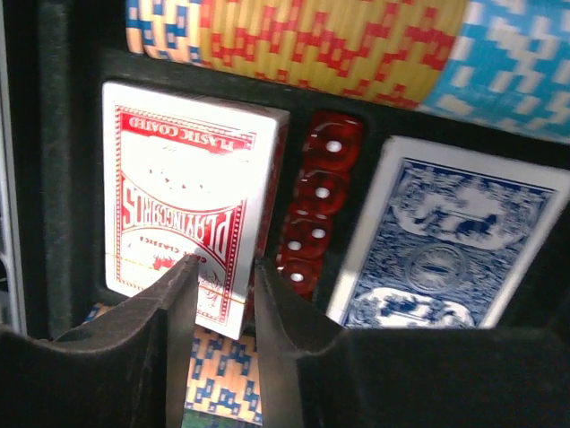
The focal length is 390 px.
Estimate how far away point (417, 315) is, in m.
0.16
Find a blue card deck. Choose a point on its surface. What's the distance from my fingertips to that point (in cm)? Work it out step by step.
Where the fingertips would meet: at (224, 262), depth ≈ 14.9 cm
Blue card deck: at (463, 206), depth ≈ 13.9 cm
Ahead = object depth - fingertip depth = 13.9 - 14.9 = -1.0 cm
Right of the fingertips ≈ 8.6 cm
Down from the fingertips ≈ -2.1 cm
Distance = √(ahead² + right² + down²) = √((-1.0)² + 8.6² + (-2.1)²) = 8.9 cm
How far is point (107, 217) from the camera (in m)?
0.16
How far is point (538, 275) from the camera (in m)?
0.14
